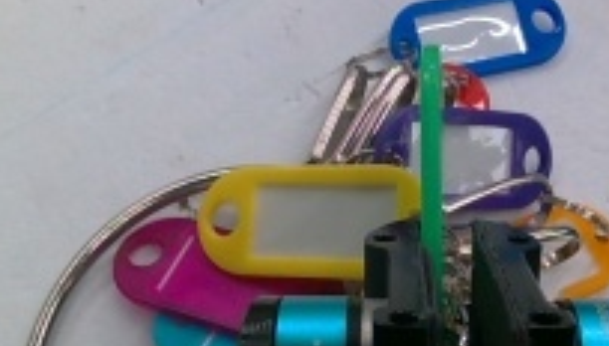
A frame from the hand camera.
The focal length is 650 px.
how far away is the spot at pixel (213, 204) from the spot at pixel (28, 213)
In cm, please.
5.6 centimeters
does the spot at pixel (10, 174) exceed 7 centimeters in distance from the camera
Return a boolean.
true
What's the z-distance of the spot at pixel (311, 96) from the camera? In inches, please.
6.3 inches
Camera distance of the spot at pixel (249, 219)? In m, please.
0.108 meters
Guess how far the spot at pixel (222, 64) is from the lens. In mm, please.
166 millimeters
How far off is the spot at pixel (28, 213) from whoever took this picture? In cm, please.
14.6 centimeters
